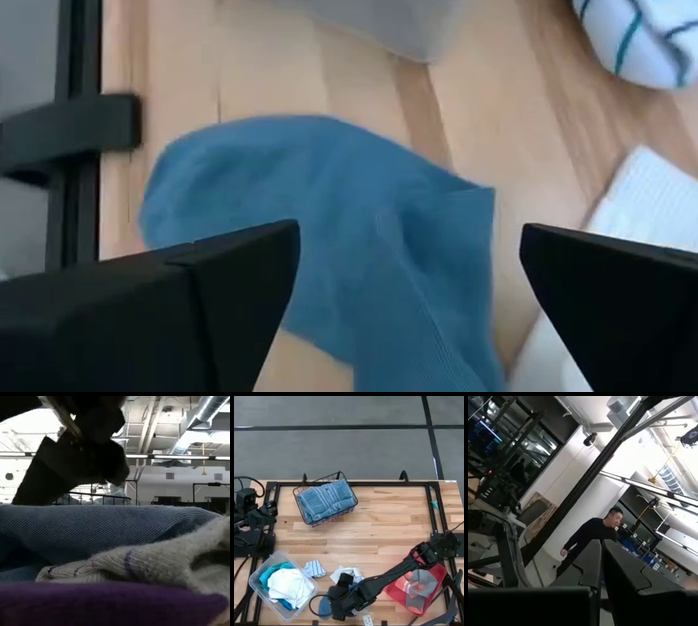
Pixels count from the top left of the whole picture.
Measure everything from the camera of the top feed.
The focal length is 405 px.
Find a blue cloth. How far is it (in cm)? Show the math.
Location: (349, 230)
Edge pixels: (157, 162), (490, 322)
Size in the image = sqrt((490 - 157)**2 + (322 - 162)**2) = 369 px
True size ~ 13.8 cm
Distance from the camera = focal length * true size / size in the image = 405 * 13.8 / 369 = 15.1 cm
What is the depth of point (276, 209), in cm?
15.1
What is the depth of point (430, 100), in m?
0.163
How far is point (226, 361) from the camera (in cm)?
7.3
